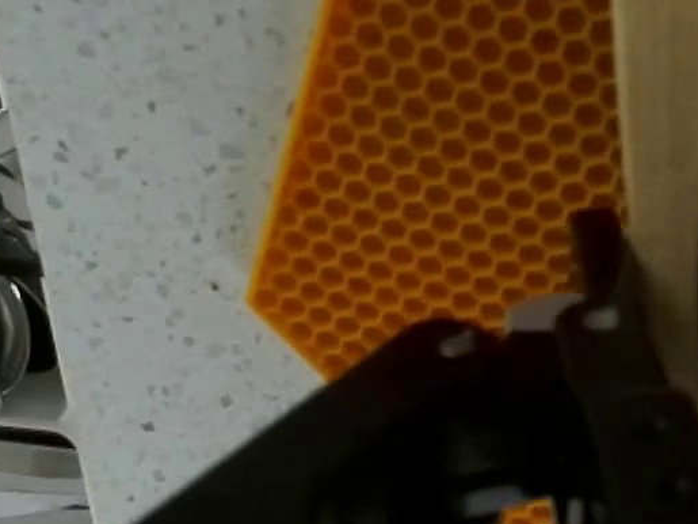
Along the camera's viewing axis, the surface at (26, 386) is 0.42 m out.
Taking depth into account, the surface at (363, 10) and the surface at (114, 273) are 0.09 m apart.
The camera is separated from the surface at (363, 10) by 0.17 m.
